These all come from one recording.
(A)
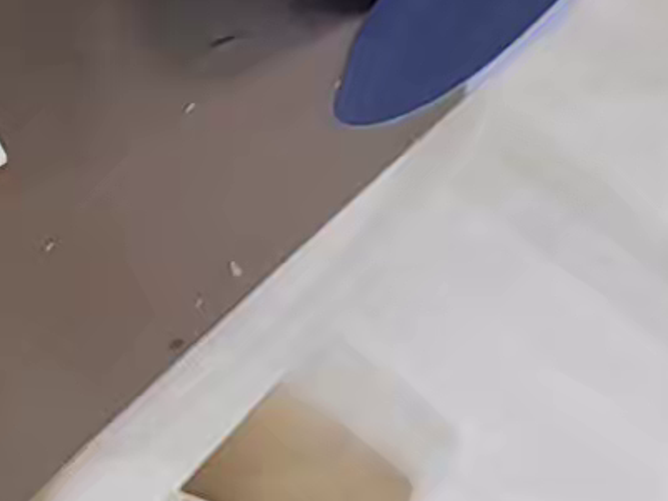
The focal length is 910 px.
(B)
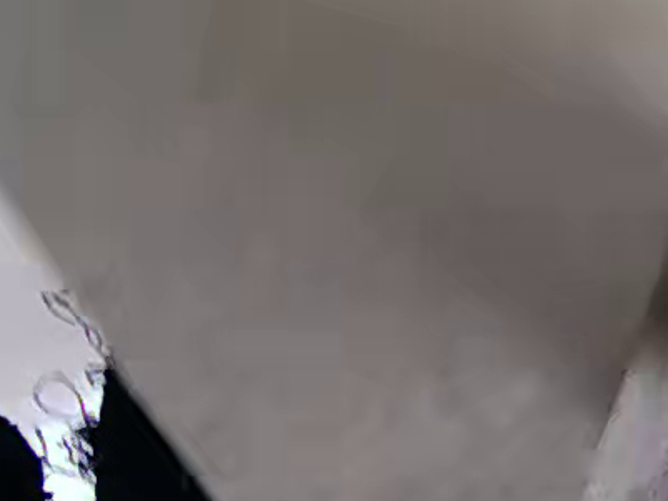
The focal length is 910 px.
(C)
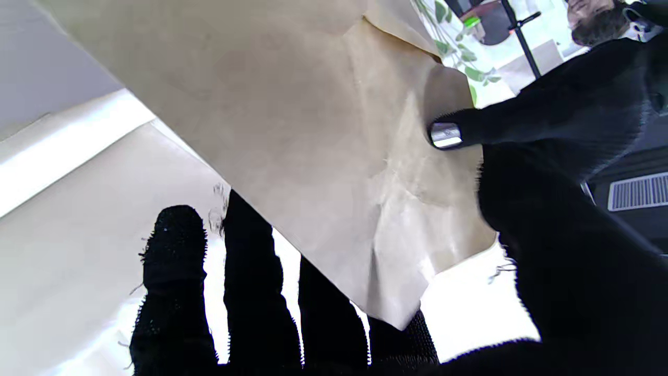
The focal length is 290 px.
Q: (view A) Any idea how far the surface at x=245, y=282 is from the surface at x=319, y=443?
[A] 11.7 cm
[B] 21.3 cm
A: A
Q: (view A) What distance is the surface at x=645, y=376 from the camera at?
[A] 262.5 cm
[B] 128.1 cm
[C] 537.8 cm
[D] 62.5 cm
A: D
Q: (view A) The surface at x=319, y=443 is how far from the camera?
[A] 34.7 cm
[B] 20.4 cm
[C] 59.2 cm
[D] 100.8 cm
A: C
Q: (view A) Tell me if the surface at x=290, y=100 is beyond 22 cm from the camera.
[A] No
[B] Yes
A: B
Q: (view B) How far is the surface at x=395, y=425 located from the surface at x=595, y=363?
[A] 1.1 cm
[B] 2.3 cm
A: B
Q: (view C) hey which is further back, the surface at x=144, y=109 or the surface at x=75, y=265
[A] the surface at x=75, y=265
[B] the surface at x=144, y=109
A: B
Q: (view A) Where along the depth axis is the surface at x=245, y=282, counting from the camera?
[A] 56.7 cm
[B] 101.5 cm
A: A
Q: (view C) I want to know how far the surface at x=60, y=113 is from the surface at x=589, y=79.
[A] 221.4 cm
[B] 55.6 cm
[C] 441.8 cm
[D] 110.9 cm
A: B
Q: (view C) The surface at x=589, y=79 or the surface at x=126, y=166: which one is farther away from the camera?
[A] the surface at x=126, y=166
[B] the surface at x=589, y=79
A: A
